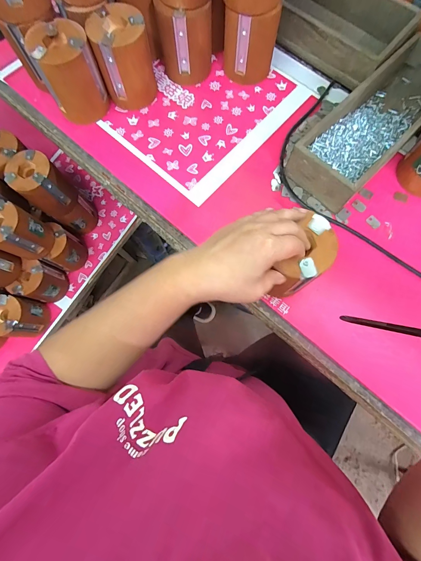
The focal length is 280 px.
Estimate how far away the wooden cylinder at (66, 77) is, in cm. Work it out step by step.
Opposite edges: (49, 22), (87, 124)
Real span: about 16.1 cm
Span in pixels = sqrt((87 - 49)^2 + (124 - 22)^2) = 109 px
Distance = focal length * real span / span in pixels = 280 * 16.1 / 109 = 41.4 cm
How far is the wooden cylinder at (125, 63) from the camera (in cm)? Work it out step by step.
Opposite edges: (106, 4), (145, 107)
Real span: about 16.6 cm
Span in pixels = sqrt((145 - 106)^2 + (107 - 4)^2) = 110 px
Distance = focal length * real span / span in pixels = 280 * 16.6 / 110 = 42.3 cm
